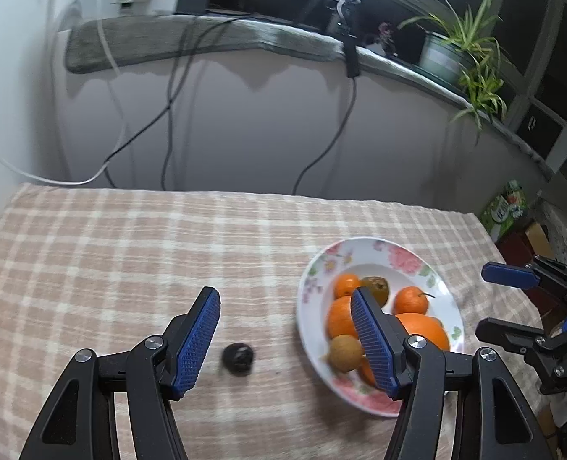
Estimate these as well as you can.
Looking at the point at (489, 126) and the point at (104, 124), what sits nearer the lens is the point at (104, 124).
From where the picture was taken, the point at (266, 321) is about 20.9 cm away.
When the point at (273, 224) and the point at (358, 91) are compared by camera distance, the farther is the point at (358, 91).
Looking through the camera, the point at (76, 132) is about 32.0 cm away.
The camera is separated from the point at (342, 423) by 15.5 cm.
